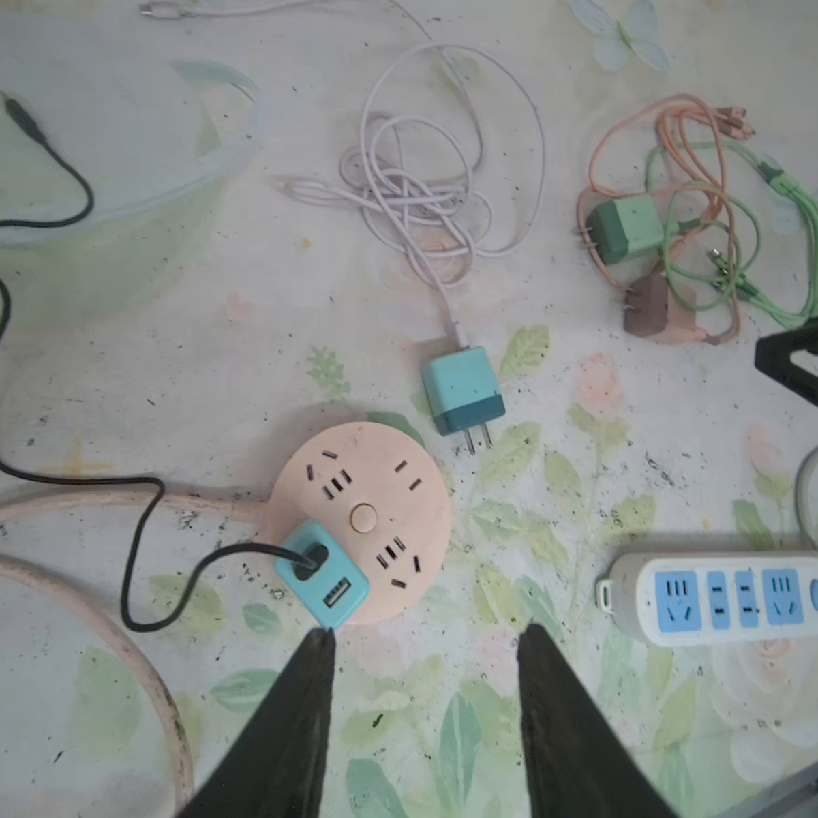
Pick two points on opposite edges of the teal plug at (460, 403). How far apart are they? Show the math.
True size ≈ 4.5 cm
Opposite edges: (431, 412), (500, 391)
Size in pixels = √((500 − 431)² + (412 − 391)²) = 72 px
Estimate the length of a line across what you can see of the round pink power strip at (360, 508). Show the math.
True size ≈ 10.0 cm
Opposite edges: (300, 447), (432, 582)
Size in pixels = √((432 − 300)² + (582 − 447)²) = 189 px
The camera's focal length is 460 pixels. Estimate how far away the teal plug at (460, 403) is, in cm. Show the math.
Distance from the camera = focal length × true size ÷ size in pixels = 460 × 4.5 ÷ 72 = 28.8 cm
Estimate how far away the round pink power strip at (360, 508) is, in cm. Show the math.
Distance from the camera = focal length × true size ÷ size in pixels = 460 × 10.0 ÷ 189 = 24.3 cm
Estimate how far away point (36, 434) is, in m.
0.240
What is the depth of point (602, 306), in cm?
36.4
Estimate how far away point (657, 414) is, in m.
0.357
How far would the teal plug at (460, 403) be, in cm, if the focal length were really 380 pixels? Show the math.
Distance from the camera = focal length × true size ÷ size in pixels = 380 × 4.5 ÷ 72 = 23.8 cm
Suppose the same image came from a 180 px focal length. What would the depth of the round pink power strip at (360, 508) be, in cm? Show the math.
Distance from the camera = focal length × true size ÷ size in pixels = 180 × 10.0 ÷ 189 = 9.5 cm
